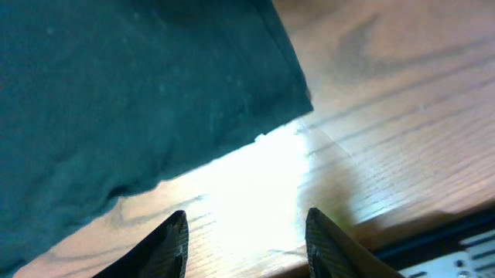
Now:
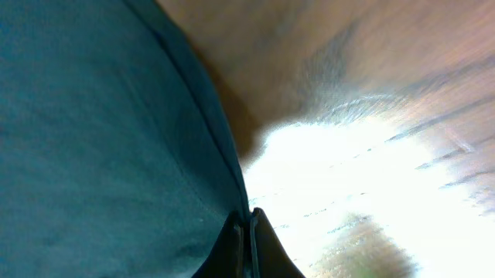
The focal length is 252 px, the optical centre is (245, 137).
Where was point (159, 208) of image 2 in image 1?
[201, 143]
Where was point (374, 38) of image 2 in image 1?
[387, 30]
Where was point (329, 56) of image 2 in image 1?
[357, 38]
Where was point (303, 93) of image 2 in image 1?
[335, 61]
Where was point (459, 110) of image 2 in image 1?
[422, 84]
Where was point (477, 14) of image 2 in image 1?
[441, 27]
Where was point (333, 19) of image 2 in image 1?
[366, 14]
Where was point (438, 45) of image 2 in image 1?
[419, 42]
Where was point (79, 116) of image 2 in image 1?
[149, 55]
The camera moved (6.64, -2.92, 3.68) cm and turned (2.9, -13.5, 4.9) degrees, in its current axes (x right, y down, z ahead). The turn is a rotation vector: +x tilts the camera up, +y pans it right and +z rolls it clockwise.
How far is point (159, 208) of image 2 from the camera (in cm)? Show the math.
Match in image 1: (201, 143)
Lens distortion: small
Corrected for the turn = (201, 143) rotated by (-2.9, 13.5, -4.9) degrees = (262, 157)
Disparity in x = 262 − 159 = 103 px
Pixels from centre = 262 − 245 = 17 px
Depth = (focal length × move right − pixels from centre × move ahead) / disparity = (252 × 6.64 − 17 × 3.68) / 103 = (1673.28 − 62.56) / 103 = 1610.72 / 103 = 15.6 cm
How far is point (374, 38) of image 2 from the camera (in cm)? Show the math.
Match in image 1: (387, 30)
Lens distortion: small
Corrected for the turn = (387, 30) rotated by (-2.9, 13.5, -4.9) degrees = (462, 11)
Disparity in x = 462 − 374 = 88 px
Pixels from centre = 462 − 245 = 217 px
Depth = (focal length × move right − pixels from centre × move ahead) / disparity = (252 × 6.64 − 217 × 3.68) / 88 = (1673.28 − 798.56) / 88 = 874.72 / 88 = 9.9 cm
